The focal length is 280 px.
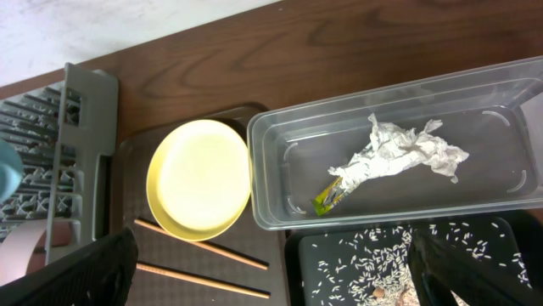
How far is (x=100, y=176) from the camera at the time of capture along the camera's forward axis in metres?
0.472

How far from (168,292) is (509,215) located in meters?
0.461

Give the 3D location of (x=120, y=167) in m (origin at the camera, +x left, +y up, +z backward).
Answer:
(0.266, -0.029, -0.493)

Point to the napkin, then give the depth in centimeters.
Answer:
(399, 153), 31.3 centimeters

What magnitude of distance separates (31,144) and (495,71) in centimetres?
68.7

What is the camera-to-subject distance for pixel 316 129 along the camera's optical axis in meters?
0.380

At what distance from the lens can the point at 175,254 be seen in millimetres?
427

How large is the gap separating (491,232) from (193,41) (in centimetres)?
53.4

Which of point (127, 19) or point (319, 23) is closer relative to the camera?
point (319, 23)

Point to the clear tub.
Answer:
(271,212)

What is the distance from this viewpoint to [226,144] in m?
0.440

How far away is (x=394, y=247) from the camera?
0.339m

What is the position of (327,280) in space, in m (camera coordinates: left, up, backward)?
(-0.075, -0.166, -0.353)

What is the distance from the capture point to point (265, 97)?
44.0 cm

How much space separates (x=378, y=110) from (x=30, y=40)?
640 millimetres

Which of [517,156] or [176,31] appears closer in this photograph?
[517,156]

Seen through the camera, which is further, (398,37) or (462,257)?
(398,37)

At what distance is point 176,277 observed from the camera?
41.8 cm

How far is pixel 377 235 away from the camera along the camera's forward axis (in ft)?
1.139
